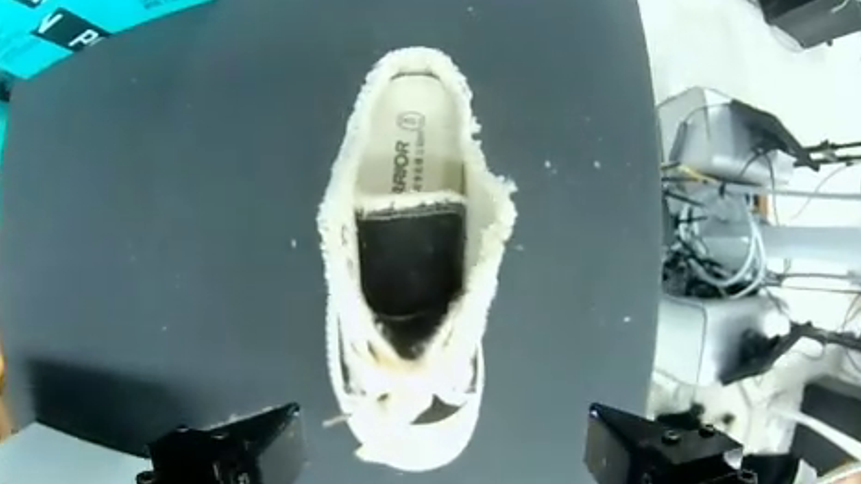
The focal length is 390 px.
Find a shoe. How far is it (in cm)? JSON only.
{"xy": [409, 285], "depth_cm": 20.0}
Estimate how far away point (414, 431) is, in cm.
21.6
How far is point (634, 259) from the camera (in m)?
0.292
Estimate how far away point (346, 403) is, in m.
0.218
